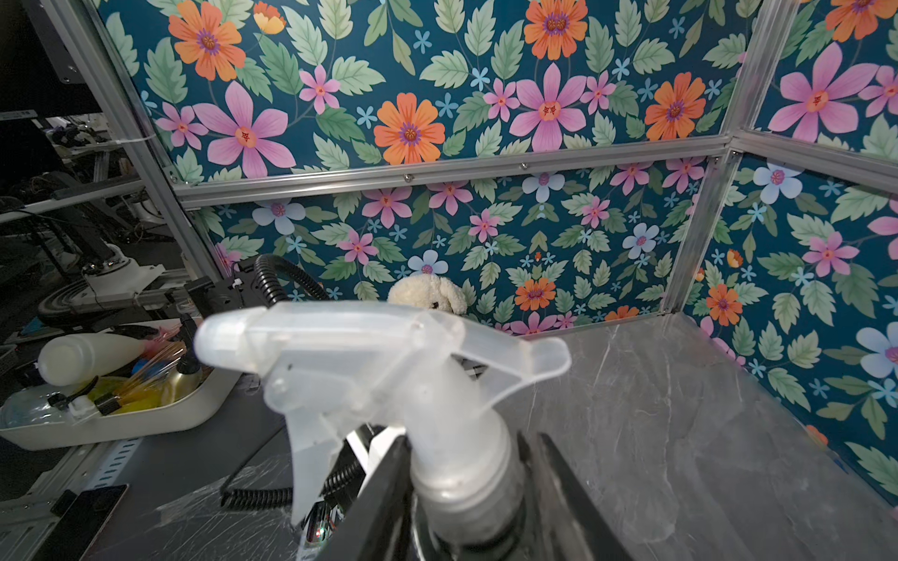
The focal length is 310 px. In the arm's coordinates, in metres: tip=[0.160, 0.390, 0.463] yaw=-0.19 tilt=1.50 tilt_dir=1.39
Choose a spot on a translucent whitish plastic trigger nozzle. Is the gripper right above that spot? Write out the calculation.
Translucent whitish plastic trigger nozzle: pixel (369, 349)
Where the gripper would land: (465, 452)
Error right in the picture ≈ -0.023 m
Error up in the picture ≈ 0.002 m
Picture right, in the arm's axes = (cos(yaw), sin(yaw)) = (cos(-0.19), sin(-0.19)) = (0.982, -0.189)
Picture up, in the arm's axes = (-sin(yaw), cos(yaw)) = (0.189, 0.982)
Move = error right × picture right + error up × picture up = -0.023 × (0.982, -0.189) + 0.002 × (0.189, 0.982) = (-0.022, 0.006) m
Goal = tip + move = (0.160, 0.390) + (-0.022, 0.006) = (0.138, 0.396) m
Distance to move = √((-0.022)² + 0.006²) = 0.023 m
Lined up (within 0.02 m)? 0.023 ≥ 0.02, so no
